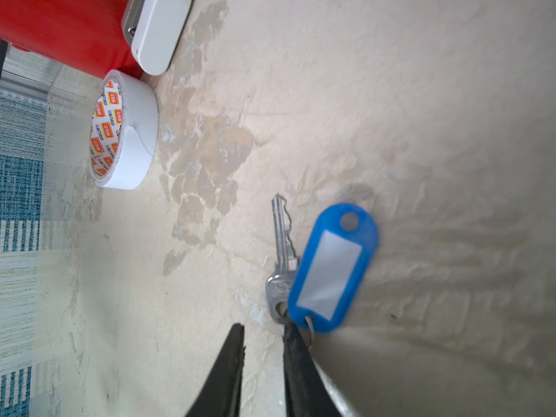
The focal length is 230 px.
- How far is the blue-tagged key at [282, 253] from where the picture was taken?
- 0.108 m
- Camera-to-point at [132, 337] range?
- 0.194 m
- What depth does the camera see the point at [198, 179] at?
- 0.149 m
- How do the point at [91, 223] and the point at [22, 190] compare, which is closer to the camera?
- The point at [91, 223]
